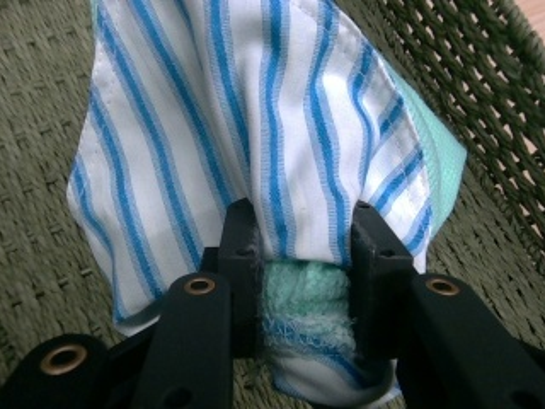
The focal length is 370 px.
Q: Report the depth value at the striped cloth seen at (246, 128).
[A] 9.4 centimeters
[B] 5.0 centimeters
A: A
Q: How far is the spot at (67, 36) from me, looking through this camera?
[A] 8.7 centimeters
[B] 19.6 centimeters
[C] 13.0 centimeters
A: B
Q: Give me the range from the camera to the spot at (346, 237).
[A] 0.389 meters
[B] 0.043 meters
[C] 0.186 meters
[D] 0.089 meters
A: D
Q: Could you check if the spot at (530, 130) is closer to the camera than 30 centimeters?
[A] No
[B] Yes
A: B
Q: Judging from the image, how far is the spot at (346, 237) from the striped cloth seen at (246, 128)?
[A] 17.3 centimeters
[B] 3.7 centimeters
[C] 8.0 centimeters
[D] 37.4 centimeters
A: B
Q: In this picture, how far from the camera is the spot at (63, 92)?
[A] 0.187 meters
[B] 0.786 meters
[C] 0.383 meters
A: A
